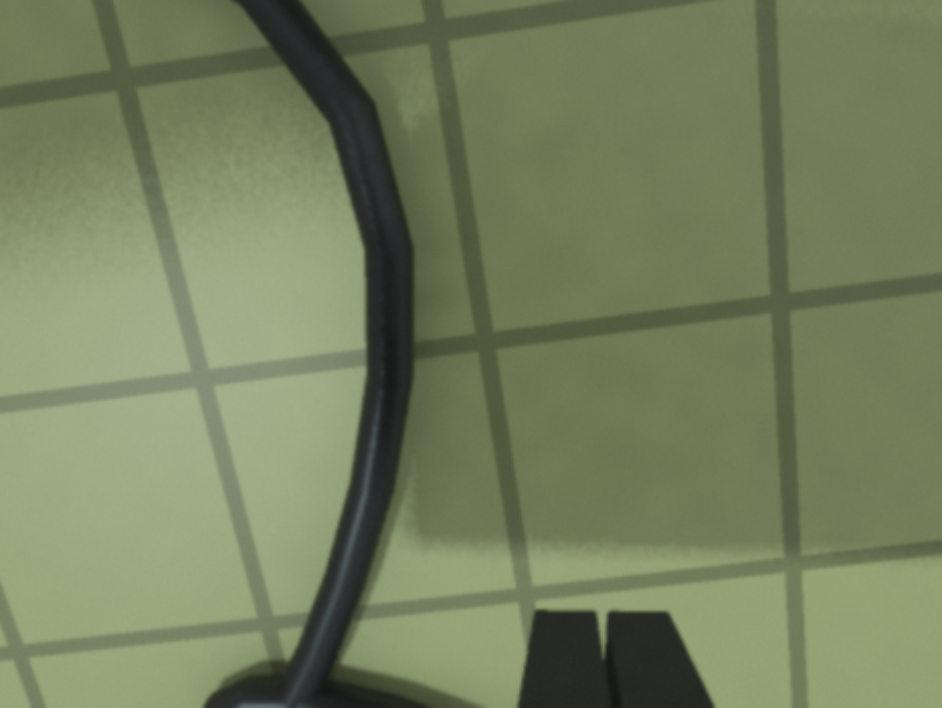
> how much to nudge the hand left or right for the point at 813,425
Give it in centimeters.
3.3 centimeters to the right.
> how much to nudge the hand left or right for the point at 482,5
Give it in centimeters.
1.5 centimeters to the left.
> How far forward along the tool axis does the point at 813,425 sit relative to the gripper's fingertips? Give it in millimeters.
26 millimeters.
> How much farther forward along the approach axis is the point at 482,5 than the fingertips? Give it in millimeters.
26 millimeters.
